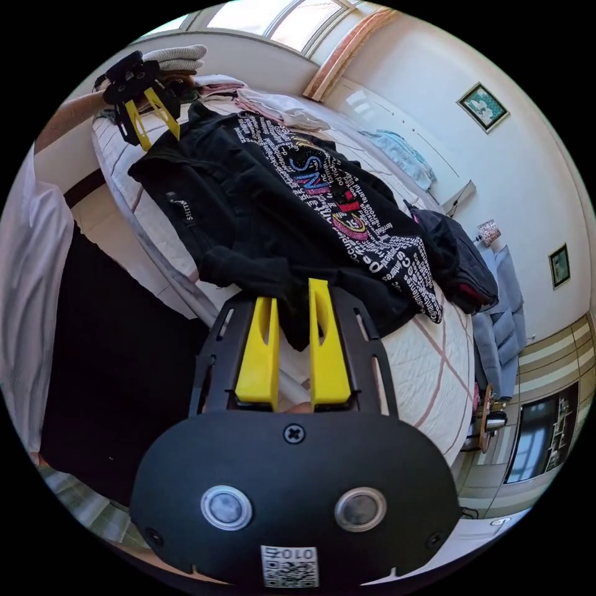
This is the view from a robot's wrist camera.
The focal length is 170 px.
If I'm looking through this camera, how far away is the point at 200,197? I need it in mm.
180mm
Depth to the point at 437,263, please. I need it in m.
0.35m
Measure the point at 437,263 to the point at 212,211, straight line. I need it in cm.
49cm
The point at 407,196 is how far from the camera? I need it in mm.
620mm
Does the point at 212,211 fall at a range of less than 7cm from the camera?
no
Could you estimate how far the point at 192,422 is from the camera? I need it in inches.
2in
